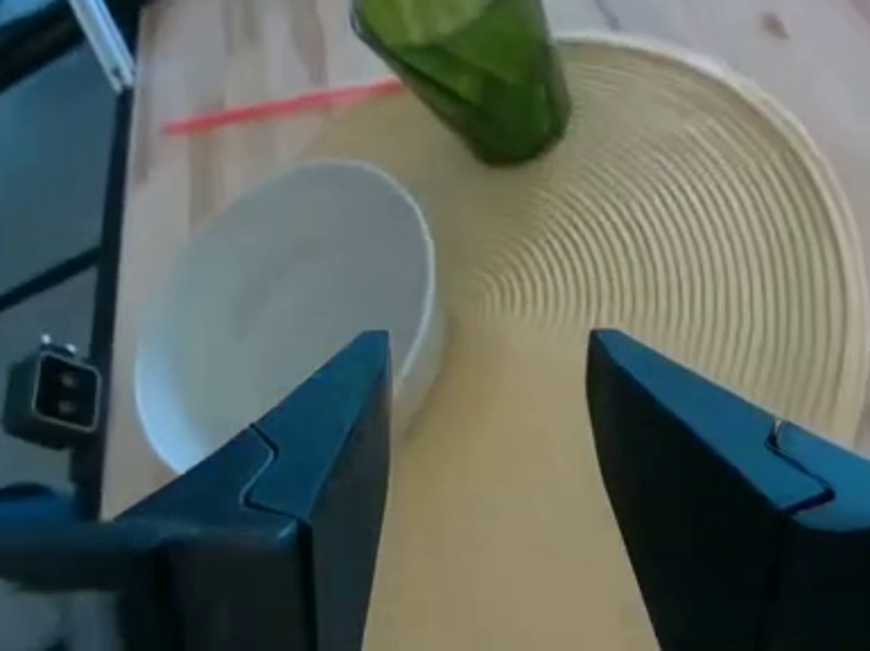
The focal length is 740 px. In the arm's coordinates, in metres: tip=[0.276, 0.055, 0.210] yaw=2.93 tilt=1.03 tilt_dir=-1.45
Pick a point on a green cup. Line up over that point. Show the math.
Green cup: at (468, 28)
Going straight down, the gripper lands at: (745, 584)
Offset right in the picture ≈ -0.050 m
Offset up in the picture ≈ 0.207 m
Picture right, in the arm's axes = (cos(yaw), sin(yaw)) = (cos(2.93), sin(2.93)) = (-0.978, 0.210)
Picture up, in the arm's axes = (-sin(yaw), cos(yaw)) = (-0.210, -0.978)
Move = offset right · picture right + offset up · picture up = -0.050 · (-0.978, 0.210) + 0.207 · (-0.210, -0.978) = (0.005, -0.213) m
Target = tip + move = (0.276, 0.055) + (0.005, -0.213) = (0.281, -0.158) m
Distance to move = √(0.005² + (-0.213)²) = 0.213 m
Already lined up (within 0.02 m)? 0.213 ≥ 0.02, so no
